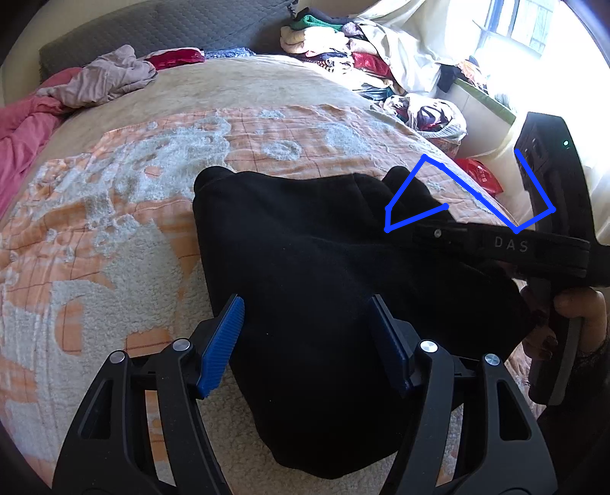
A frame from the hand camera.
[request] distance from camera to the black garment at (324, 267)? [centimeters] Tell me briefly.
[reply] Somewhere near 14.6 cm.
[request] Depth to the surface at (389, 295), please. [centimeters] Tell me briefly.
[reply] It's about 13.7 cm away.
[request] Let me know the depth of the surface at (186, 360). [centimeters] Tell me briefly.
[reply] Approximately 6.6 cm.
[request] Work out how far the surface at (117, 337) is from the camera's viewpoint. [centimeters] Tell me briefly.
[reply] Around 13.4 cm.
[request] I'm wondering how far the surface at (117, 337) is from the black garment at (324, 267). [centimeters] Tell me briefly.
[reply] Roughly 17.6 cm.
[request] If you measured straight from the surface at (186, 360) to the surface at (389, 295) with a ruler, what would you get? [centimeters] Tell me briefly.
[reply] Approximately 11.7 cm.
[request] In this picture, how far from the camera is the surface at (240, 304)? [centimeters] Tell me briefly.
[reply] Roughly 11.5 cm from the viewpoint.
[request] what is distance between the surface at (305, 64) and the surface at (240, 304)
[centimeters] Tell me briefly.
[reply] I get 142.4 cm.
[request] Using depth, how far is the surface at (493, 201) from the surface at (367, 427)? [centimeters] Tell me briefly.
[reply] Best guess: 51.4 cm.
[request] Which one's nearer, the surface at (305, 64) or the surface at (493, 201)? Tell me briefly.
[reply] The surface at (493, 201) sits closer.
